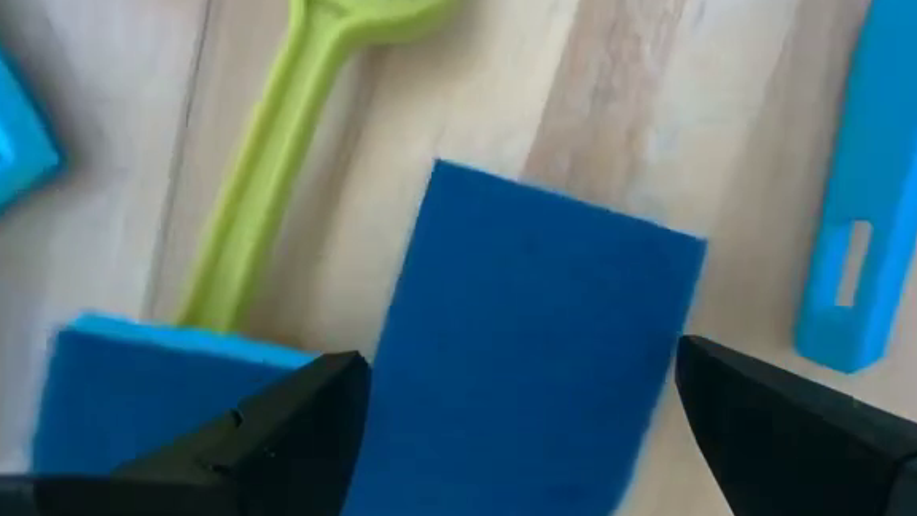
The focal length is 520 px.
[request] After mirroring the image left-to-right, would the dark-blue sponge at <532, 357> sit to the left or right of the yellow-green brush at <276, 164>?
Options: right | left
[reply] left
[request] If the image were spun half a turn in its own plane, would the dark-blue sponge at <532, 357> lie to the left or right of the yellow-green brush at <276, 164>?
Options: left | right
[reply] left
